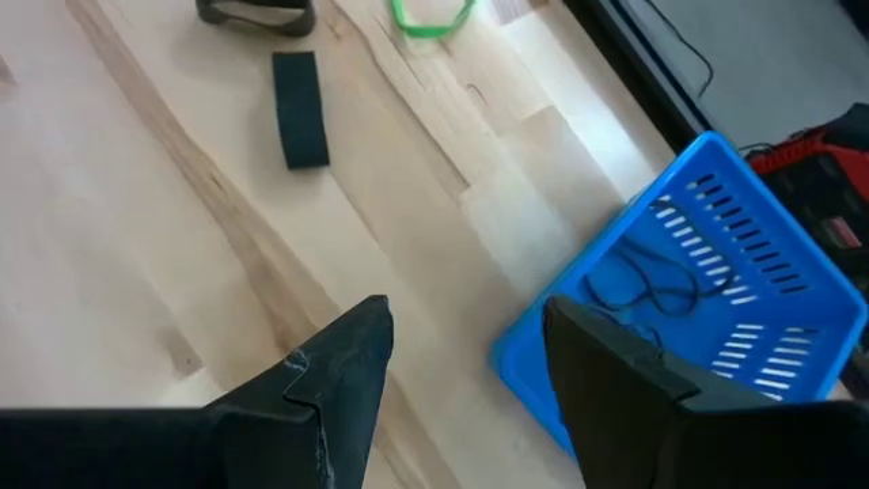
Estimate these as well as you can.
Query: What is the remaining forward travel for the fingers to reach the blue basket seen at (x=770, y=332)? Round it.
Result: 10 cm.
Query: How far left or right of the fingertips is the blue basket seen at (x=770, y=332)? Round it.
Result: 16 cm to the right.
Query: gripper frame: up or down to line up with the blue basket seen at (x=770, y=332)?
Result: Down.
